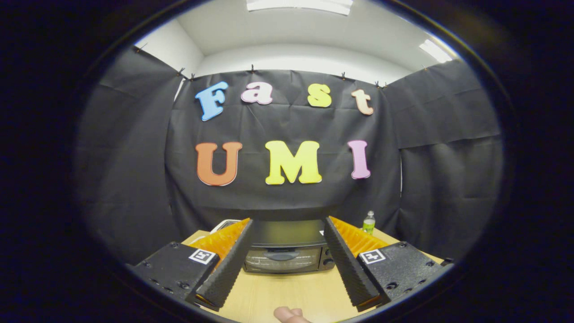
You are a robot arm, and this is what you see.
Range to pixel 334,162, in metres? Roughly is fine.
The depth is 0.86 metres.

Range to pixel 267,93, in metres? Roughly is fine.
The depth is 0.91 metres.

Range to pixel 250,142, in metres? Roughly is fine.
The depth is 0.83 metres.

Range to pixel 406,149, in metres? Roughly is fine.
The depth is 0.86 metres.

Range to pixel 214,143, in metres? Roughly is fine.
The depth is 0.79 metres.

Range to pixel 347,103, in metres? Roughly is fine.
The depth is 0.97 metres.

